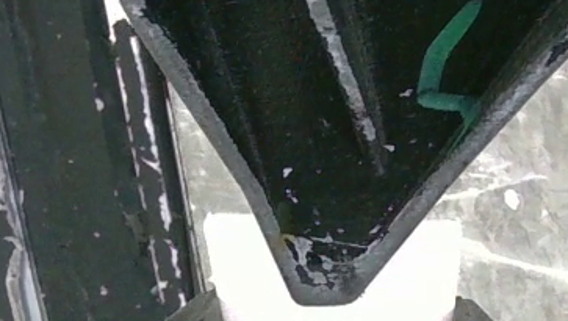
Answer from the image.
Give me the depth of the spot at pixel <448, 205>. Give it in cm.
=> About 27.8 cm from the camera.
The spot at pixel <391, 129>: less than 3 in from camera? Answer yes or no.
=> no
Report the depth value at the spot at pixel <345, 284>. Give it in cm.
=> 12.3 cm from the camera.
